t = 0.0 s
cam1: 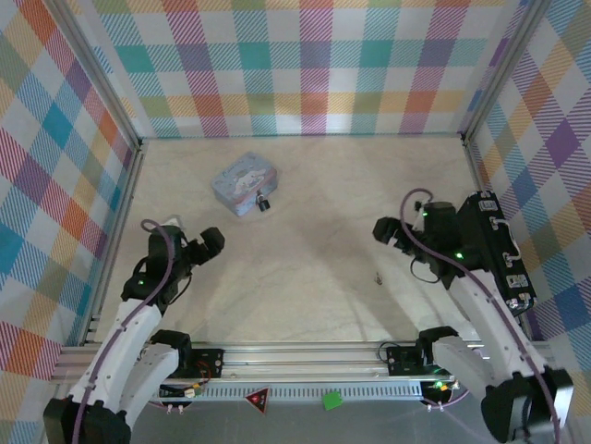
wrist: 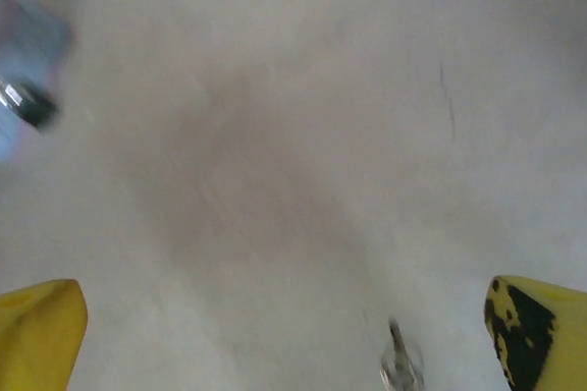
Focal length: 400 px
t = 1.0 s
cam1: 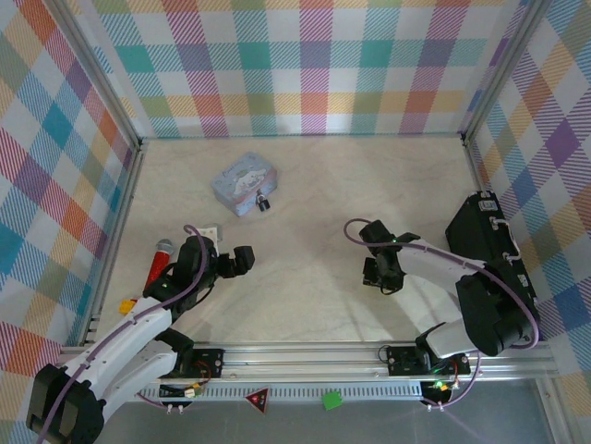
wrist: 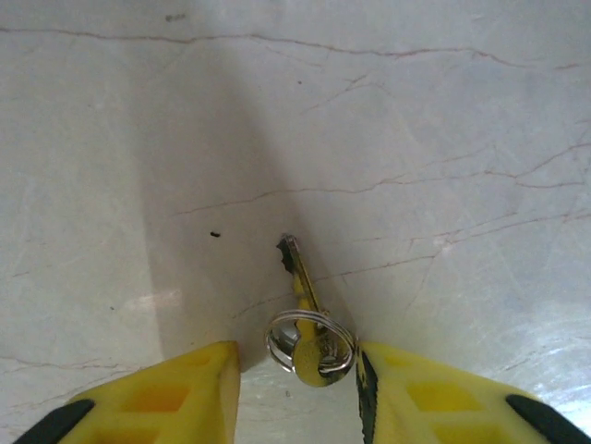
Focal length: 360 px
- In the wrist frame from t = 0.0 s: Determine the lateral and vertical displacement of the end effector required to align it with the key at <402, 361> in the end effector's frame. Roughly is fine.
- Right by 68 mm; down by 134 mm.
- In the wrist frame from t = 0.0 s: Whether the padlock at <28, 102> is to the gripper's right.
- No.
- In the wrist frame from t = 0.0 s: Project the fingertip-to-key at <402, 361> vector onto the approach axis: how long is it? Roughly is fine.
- 80 mm.
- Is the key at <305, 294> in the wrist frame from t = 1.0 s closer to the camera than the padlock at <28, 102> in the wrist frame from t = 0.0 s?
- Yes.
